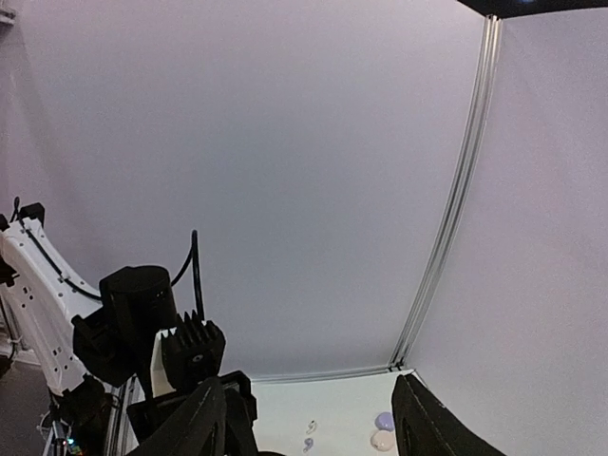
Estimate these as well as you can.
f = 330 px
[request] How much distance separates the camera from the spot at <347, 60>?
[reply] 542 mm
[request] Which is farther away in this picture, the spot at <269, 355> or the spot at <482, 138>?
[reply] the spot at <269, 355>
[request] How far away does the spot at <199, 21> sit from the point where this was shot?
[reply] 450 mm
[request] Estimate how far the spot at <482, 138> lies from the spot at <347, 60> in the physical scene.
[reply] 357 mm
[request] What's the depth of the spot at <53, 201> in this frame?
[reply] 483 mm
